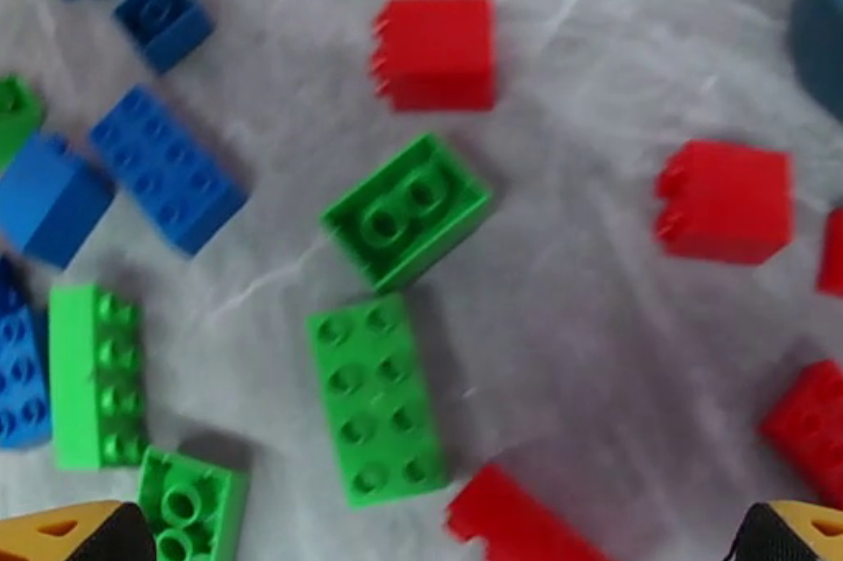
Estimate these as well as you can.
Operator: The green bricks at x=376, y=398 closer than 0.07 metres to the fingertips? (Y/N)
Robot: N
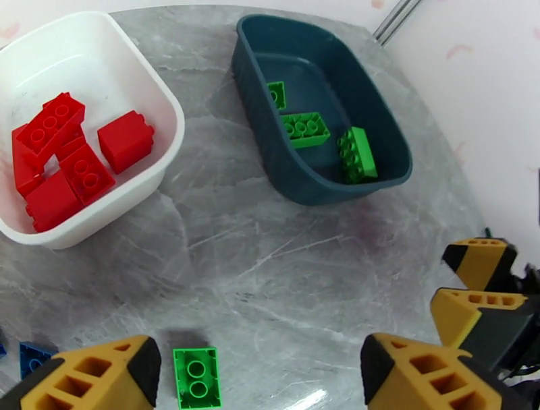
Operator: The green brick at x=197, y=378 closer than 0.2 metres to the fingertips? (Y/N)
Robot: Y
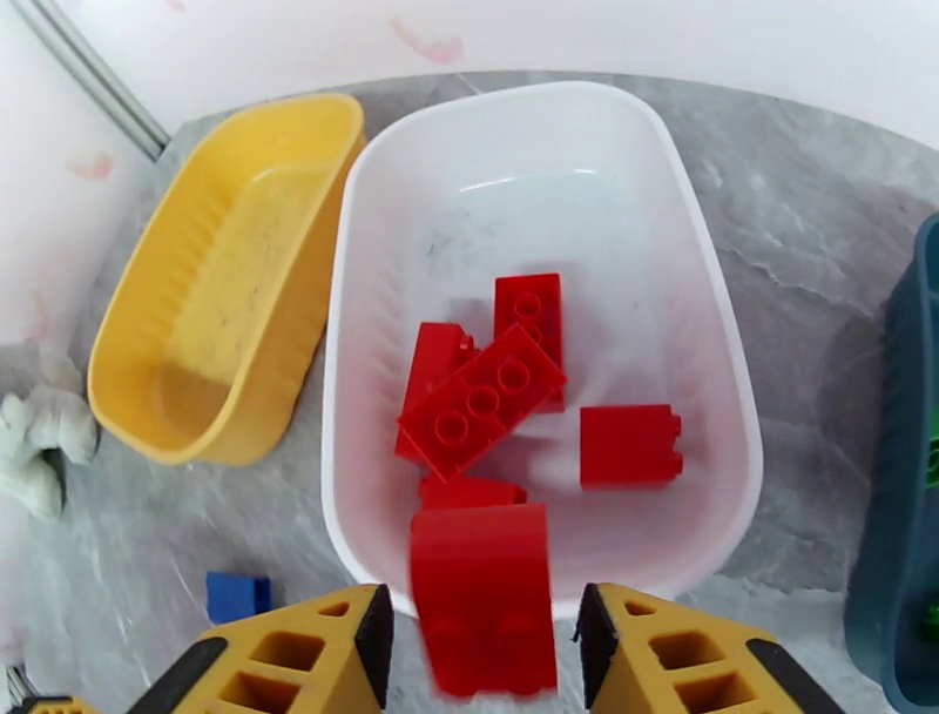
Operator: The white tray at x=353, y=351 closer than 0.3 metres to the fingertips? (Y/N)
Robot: Y
